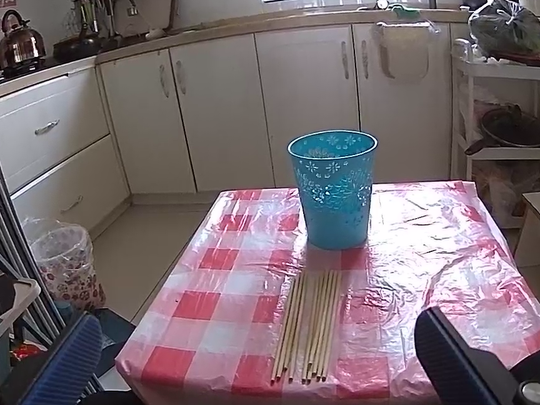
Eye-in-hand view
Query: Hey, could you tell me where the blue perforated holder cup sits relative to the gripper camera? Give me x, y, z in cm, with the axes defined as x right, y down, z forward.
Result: 10.7, -2.4, 53.8
